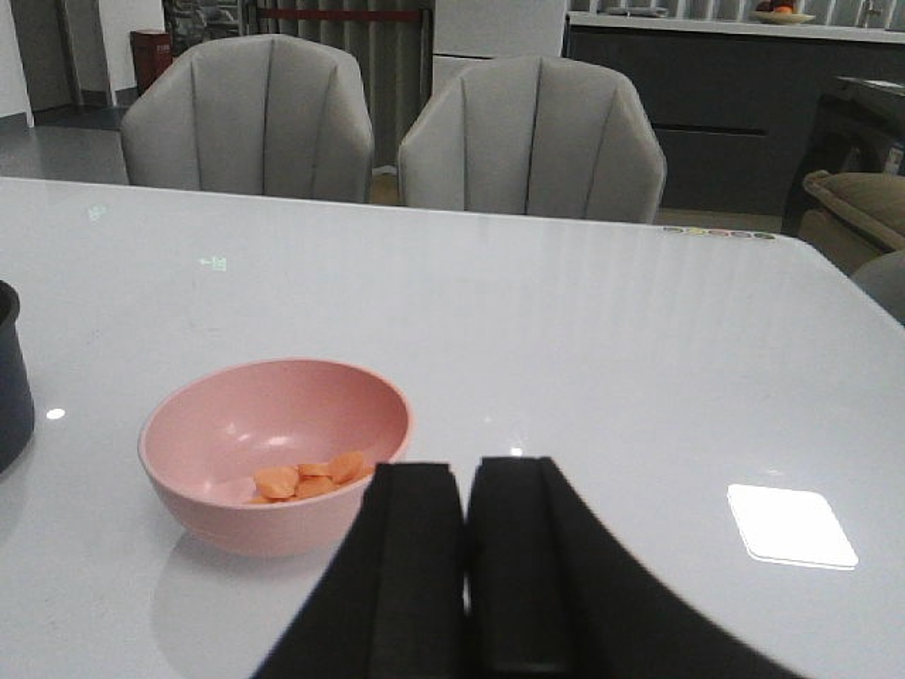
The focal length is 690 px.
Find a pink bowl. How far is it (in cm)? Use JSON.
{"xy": [290, 410], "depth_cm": 42.3}
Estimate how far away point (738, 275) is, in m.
0.76
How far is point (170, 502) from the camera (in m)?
0.32
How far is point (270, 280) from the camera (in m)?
0.68
